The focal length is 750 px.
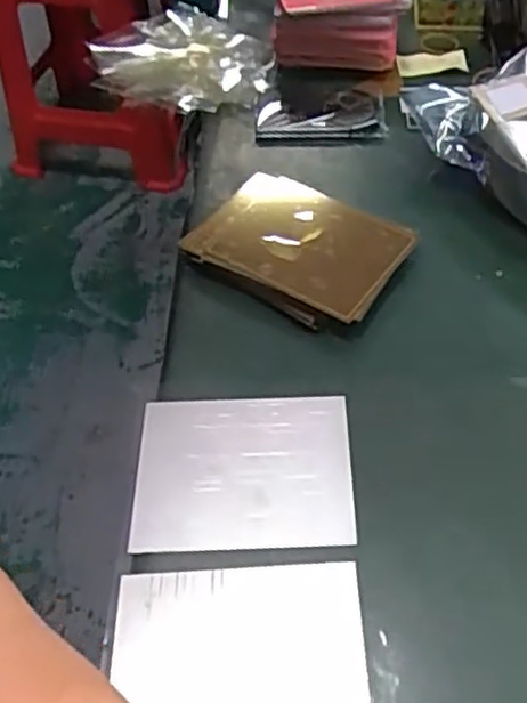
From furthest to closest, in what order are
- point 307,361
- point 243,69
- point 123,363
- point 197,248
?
point 123,363
point 243,69
point 197,248
point 307,361

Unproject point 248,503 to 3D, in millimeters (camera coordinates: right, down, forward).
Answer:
(-7, 69, 347)

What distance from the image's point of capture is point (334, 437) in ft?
1.195

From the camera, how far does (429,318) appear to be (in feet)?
1.341

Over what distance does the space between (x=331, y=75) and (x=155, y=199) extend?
115.9 cm

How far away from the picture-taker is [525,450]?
1.166 feet

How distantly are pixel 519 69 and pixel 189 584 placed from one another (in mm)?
367

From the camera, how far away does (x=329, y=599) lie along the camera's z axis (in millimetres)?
327

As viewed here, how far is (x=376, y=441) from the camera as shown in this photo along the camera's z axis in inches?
14.23

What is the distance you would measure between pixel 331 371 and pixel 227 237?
109mm

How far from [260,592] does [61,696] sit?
0.404 ft

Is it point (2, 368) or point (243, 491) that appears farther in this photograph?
point (2, 368)

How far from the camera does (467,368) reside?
38.0cm

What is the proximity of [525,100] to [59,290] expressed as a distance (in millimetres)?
1171

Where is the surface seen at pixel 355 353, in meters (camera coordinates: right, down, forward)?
(0.048, 0.001, 0.394)

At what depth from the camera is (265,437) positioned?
367 mm

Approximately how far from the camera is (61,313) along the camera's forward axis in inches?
57.10

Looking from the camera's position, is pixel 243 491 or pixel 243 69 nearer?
pixel 243 491

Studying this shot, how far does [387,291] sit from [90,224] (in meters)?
1.276

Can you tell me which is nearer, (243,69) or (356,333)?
(356,333)

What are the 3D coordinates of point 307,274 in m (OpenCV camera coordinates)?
(0.025, -0.043, 0.419)

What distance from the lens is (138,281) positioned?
149.7 cm

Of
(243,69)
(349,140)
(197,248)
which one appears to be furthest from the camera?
(243,69)
